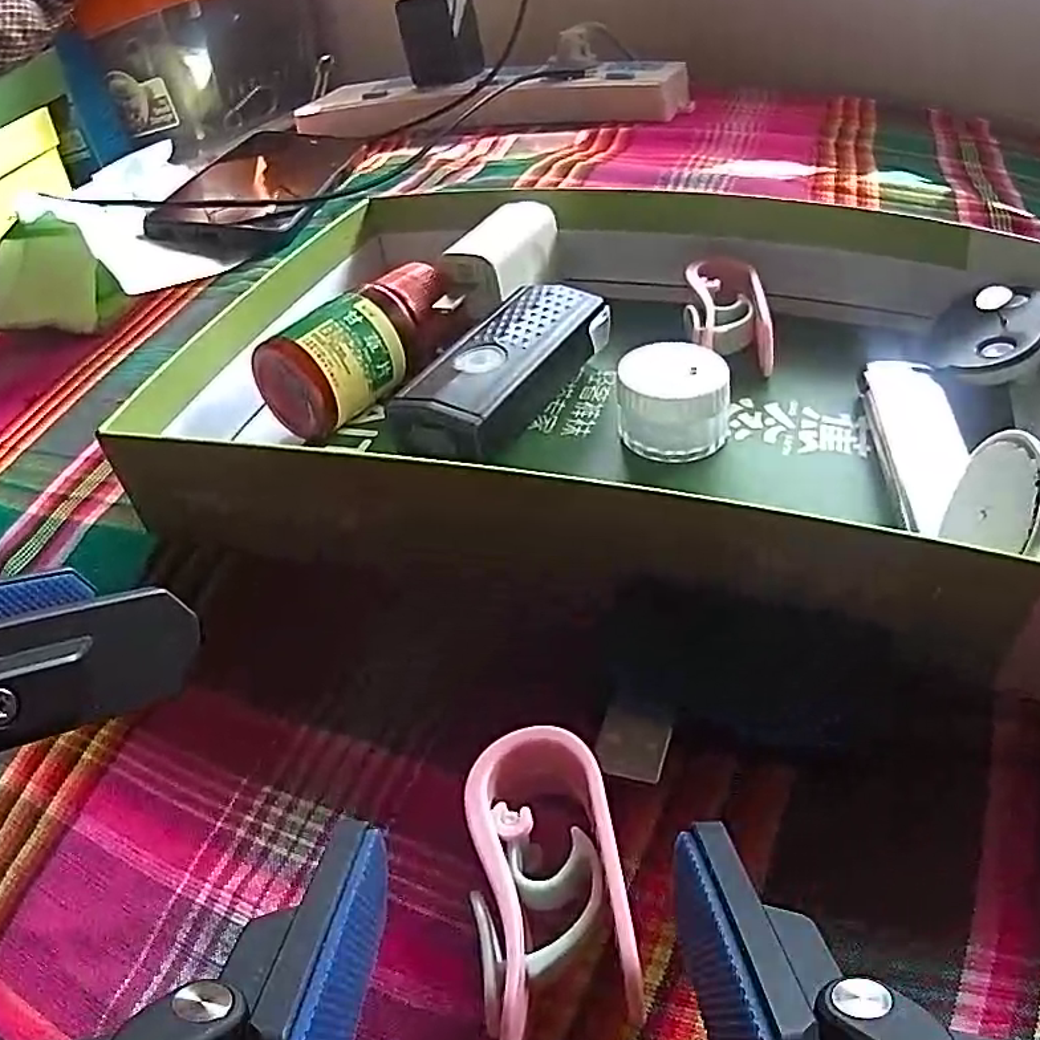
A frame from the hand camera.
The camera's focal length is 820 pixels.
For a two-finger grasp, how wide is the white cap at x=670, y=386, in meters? 0.026
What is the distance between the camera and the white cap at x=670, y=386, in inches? 7.1
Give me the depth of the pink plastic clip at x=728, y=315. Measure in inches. 8.3
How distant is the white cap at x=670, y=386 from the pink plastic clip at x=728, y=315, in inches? 2.0
